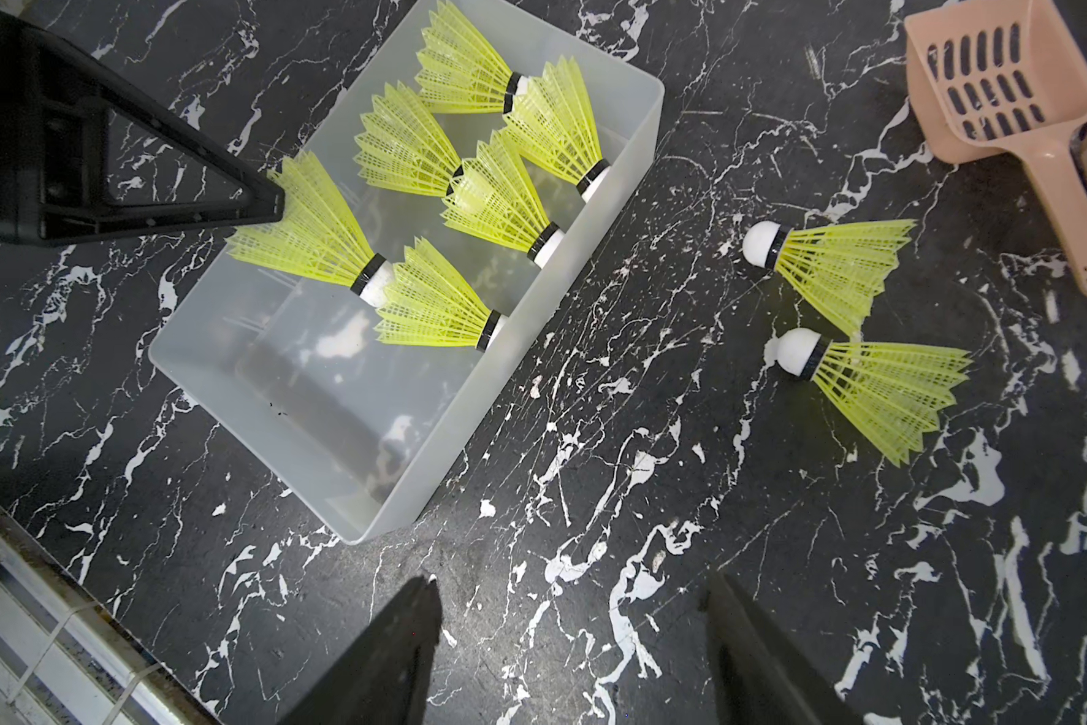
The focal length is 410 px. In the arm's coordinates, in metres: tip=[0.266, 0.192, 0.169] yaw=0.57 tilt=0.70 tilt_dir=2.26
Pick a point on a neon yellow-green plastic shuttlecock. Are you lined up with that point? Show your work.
Neon yellow-green plastic shuttlecock: pixel (406, 159)
Where the gripper would land if lowered straight down: (599, 517)
Error right in the picture ≈ -0.115 m
Error up in the picture ≈ 0.200 m
Picture right, in the arm's axes = (cos(yaw), sin(yaw)) = (cos(0.57), sin(0.57)) = (0.842, 0.540)
Picture up, in the arm's axes = (-sin(yaw), cos(yaw)) = (-0.540, 0.842)
Move = error right * picture right + error up * picture up = -0.115 * (0.842, 0.540) + 0.200 * (-0.540, 0.842) = (-0.205, 0.106) m
Goal = tip + move = (0.266, 0.192) + (-0.205, 0.106) = (0.061, 0.298) m
Distance to move = sqrt((-0.205)^2 + 0.106^2) = 0.231 m
Lined up (within 0.02 m)? 0.231 >= 0.02, so no
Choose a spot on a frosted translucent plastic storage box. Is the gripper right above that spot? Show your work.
Frosted translucent plastic storage box: pixel (357, 414)
Where the gripper would land if lowered straight down: (599, 517)
Error right in the picture ≈ -0.160 m
Error up in the picture ≈ 0.058 m
Picture right, in the arm's axes = (cos(yaw), sin(yaw)) = (cos(0.57), sin(0.57)) = (0.842, 0.540)
Picture up, in the arm's axes = (-sin(yaw), cos(yaw)) = (-0.540, 0.842)
Move = error right * picture right + error up * picture up = -0.160 * (0.842, 0.540) + 0.058 * (-0.540, 0.842) = (-0.166, -0.038) m
Goal = tip + move = (0.266, 0.192) + (-0.166, -0.038) = (0.100, 0.154) m
Distance to move = sqrt((-0.166)^2 + (-0.038)^2) = 0.170 m
Lined up (within 0.02 m)? 0.170 >= 0.02, so no
